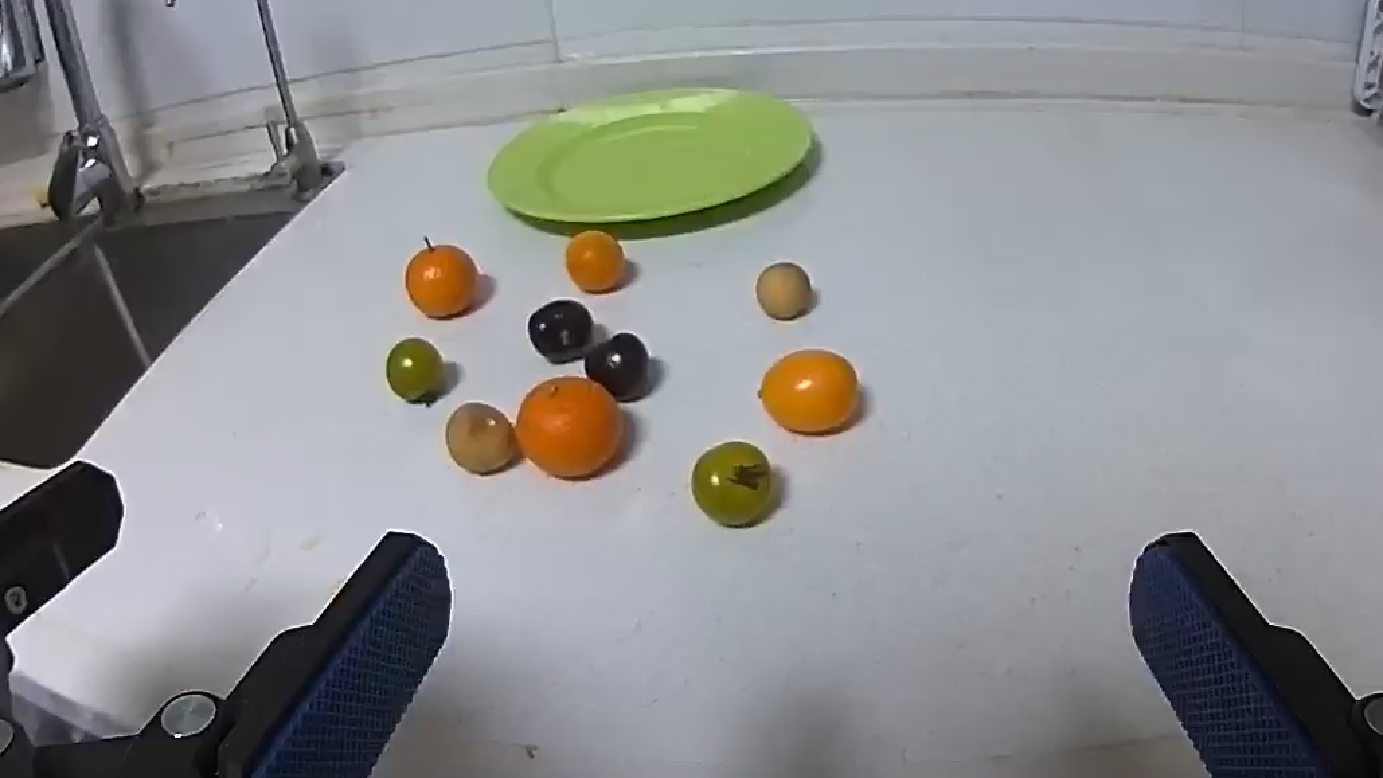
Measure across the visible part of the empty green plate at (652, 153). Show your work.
Actual size ≈ 21.8 cm
Opposite edges: (488, 173), (811, 139)
Size in pixels = √((811 − 488)² + (173 − 139)²) = 325 px
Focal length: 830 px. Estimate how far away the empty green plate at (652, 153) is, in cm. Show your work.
Distance = focal length × actual size / size in pixels = 830 × 21.8 / 325 = 55.7 cm
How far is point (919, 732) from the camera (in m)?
0.212
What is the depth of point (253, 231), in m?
0.555
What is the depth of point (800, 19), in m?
0.633
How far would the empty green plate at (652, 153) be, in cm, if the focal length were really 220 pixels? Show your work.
Distance = focal length × actual size / size in pixels = 220 × 21.8 / 325 = 14.8 cm
